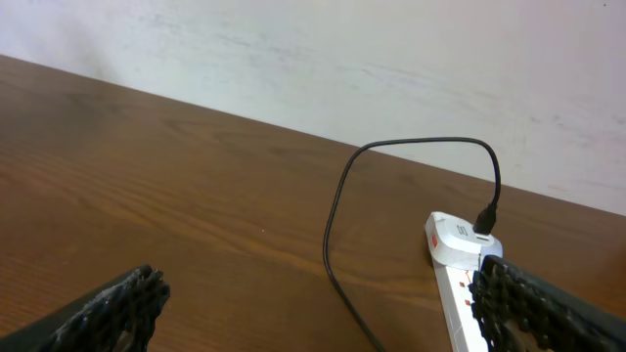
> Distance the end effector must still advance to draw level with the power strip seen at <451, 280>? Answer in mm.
Estimated 177 mm.
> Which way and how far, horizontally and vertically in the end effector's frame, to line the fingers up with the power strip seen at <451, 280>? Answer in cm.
It's 14.3 cm right and 16.1 cm down.
